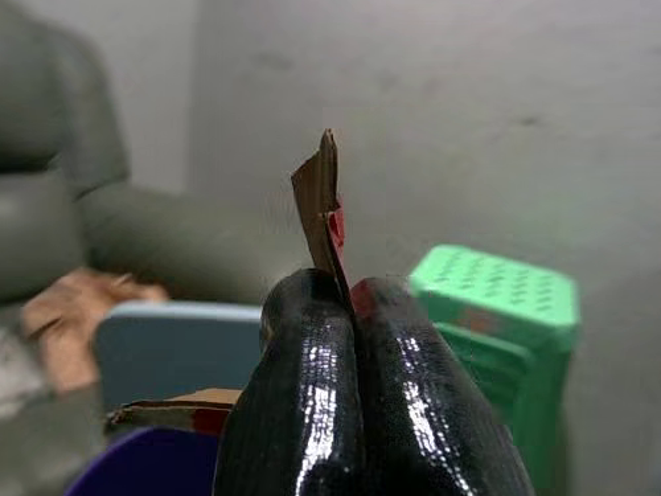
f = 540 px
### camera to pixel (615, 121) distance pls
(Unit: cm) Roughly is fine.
94 cm

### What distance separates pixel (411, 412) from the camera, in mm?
61 mm

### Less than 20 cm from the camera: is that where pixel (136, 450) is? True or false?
false

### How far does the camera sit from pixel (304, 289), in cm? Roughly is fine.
9 cm

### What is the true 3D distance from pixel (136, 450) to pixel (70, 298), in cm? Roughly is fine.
52 cm

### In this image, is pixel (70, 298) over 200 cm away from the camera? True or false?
false

